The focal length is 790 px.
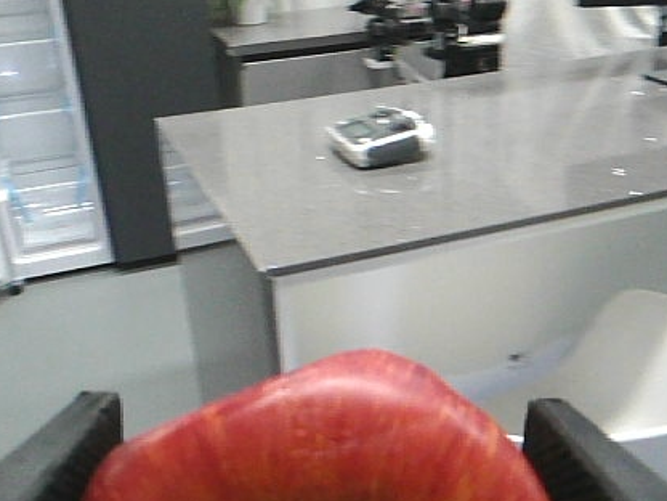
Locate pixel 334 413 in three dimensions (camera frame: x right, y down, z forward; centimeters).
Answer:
(0.0, 2.0, 9.7)

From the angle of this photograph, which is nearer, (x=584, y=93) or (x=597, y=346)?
(x=597, y=346)

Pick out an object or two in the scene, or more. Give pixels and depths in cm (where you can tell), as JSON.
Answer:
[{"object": "fridge", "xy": [18, 87]}, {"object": "apple", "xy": [321, 490], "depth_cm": 9.4}]

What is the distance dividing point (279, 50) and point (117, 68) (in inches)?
23.95

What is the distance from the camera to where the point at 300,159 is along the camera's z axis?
1361 millimetres

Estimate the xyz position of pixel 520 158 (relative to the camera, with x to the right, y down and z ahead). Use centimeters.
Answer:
(30.6, -15.2, 130.8)

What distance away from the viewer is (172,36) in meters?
2.850

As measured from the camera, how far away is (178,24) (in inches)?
111.91

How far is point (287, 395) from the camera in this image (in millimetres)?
99

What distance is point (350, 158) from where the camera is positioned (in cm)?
132.5

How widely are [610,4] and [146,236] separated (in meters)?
2.029

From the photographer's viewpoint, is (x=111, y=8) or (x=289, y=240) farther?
(x=111, y=8)

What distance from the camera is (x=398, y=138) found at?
4.244 feet

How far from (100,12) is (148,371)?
125.0cm

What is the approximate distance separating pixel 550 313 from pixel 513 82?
580 millimetres

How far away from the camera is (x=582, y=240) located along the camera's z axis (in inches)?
55.57

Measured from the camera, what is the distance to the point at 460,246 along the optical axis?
1.056 meters

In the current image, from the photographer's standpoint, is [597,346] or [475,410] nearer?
[475,410]
